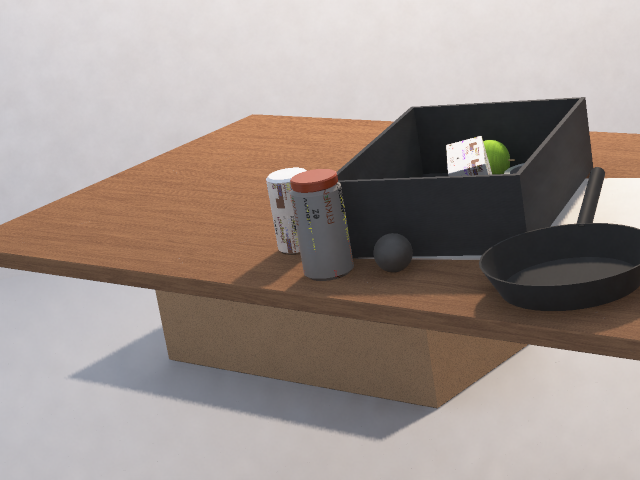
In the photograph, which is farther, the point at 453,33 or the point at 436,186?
the point at 453,33

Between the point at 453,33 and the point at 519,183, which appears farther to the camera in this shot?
the point at 453,33

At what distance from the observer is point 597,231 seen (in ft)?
7.901

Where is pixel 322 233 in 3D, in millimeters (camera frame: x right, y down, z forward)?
(4, -9, 2476)

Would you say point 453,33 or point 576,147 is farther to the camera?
point 453,33

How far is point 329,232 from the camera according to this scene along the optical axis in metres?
2.477

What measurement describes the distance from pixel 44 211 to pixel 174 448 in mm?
869

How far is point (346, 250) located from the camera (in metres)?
2.501

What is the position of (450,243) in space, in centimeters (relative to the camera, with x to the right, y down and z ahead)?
(19.0, 0.5, 250.8)

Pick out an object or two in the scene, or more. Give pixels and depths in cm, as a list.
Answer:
- pan [567, 261]: 240.4 cm
- jar [321, 224]: 247.2 cm

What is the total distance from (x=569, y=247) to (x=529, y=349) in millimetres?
1591

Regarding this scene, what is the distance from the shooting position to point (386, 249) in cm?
246.2

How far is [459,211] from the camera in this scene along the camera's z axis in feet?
8.152

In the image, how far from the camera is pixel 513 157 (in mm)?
2851

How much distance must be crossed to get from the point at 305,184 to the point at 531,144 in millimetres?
530

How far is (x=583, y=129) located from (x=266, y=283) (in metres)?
0.600

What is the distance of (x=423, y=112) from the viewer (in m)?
2.882

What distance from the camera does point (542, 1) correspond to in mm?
5214
